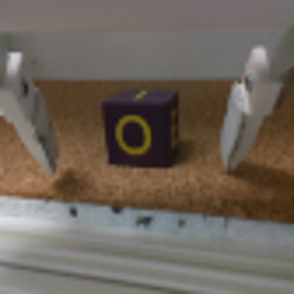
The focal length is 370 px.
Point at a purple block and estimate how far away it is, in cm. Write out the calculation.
Position in the image: (141, 127)
Endpoints: (106, 129), (176, 129)
Size in pixels = 176 - 106 = 70 px
Actual size ≈ 3.8 cm
Distance from the camera = focal length * actual size / size in pixels = 370 * 3.8 / 70 = 20.1 cm
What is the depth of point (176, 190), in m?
0.174
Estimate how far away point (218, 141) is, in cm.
23.5
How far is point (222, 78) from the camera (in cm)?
44.3
